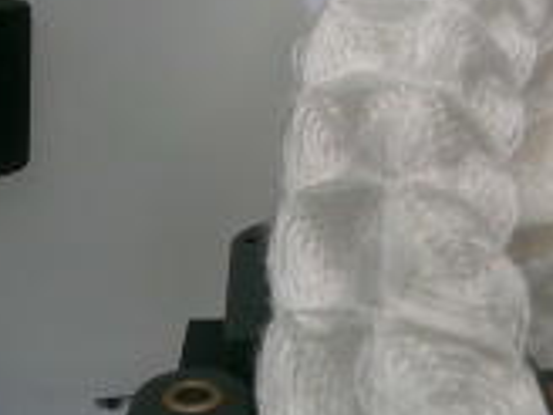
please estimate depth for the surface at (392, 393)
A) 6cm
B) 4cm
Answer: A)
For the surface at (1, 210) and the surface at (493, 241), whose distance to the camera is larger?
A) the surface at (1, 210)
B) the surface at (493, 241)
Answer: A)
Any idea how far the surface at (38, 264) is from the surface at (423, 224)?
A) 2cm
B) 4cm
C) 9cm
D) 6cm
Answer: C)
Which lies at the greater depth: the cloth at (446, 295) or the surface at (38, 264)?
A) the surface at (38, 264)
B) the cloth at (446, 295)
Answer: A)
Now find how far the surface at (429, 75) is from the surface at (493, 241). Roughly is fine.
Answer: 2cm
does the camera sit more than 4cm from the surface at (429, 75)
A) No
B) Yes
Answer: B)
